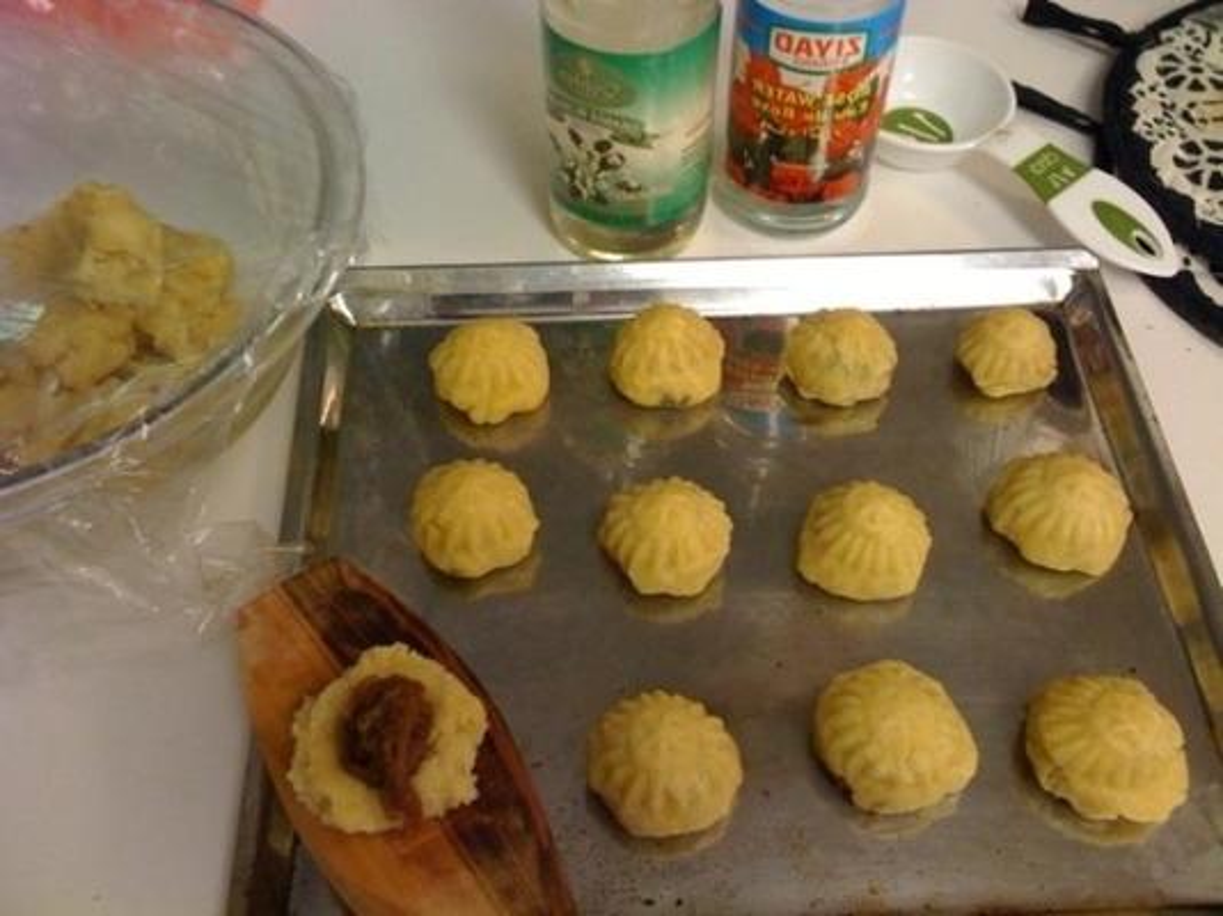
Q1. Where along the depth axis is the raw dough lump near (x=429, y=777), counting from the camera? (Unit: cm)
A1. approx. 59.6 cm

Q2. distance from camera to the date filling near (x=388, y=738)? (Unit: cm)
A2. approx. 59.3 cm

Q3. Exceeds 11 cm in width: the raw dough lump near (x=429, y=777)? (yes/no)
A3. no

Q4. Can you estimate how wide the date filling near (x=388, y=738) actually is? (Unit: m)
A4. approx. 0.027 m

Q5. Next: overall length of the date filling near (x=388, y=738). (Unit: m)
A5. approx. 0.040 m

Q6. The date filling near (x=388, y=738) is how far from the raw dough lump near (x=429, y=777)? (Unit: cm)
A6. approx. 1.7 cm

